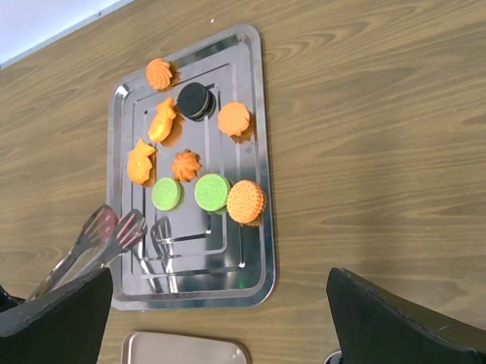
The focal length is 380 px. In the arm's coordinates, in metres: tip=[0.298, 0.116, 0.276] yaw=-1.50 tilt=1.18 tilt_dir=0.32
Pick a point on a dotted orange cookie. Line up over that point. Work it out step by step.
Dotted orange cookie: at (246, 199)
Spot straight below the gripper: (363, 298)
Error right in the image ≈ -0.110 m
Error up in the image ≈ 0.111 m
Image right, in the arm's axes = (cos(yaw), sin(yaw)) = (cos(-1.50), sin(-1.50)) = (0.071, -0.997)
Image up, in the arm's axes = (-sin(yaw), cos(yaw)) = (0.997, 0.071)
Move = error right · image right + error up · image up = -0.110 · (0.071, -0.997) + 0.111 · (0.997, 0.071) = (0.103, 0.118) m
New position = tip + move = (0.298, 0.116) + (0.103, 0.118) = (0.401, 0.234) m
Length of the move = √(0.103² + 0.118²) = 0.157 m
Lined up before the move (within 0.02 m)? 0.157 ≥ 0.02, so no
